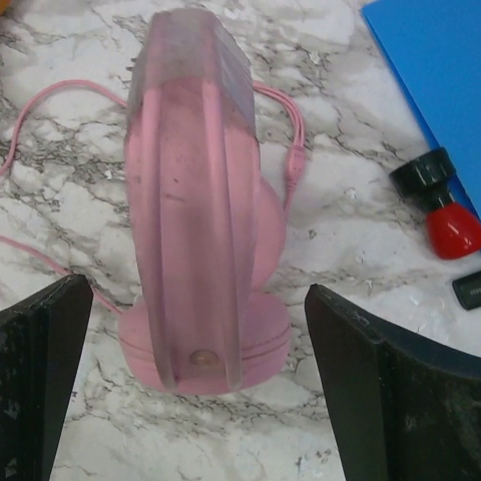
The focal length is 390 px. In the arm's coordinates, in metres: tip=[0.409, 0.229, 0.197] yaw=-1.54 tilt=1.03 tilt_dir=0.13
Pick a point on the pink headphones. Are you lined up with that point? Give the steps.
Pink headphones: at (201, 239)
Going straight down, the gripper lands at: (193, 294)
Offset right in the image ≈ 0.008 m
Offset up in the image ≈ 0.019 m
Image right, in the arm's axes = (cos(yaw), sin(yaw)) = (cos(-1.54), sin(-1.54)) = (0.031, -1.000)
Image up, in the arm's axes = (-sin(yaw), cos(yaw)) = (1.000, 0.031)
Move = offset right · image right + offset up · image up = 0.008 · (0.031, -1.000) + 0.019 · (1.000, 0.031) = (0.019, -0.007) m
Goal = tip + move = (0.409, 0.229) + (0.019, -0.007) = (0.428, 0.222) m
Distance to move = √(0.019² + (-0.007)²) = 0.02025 m
Lined up (within 0.02 m)? 0.02025 ≥ 0.02, so no
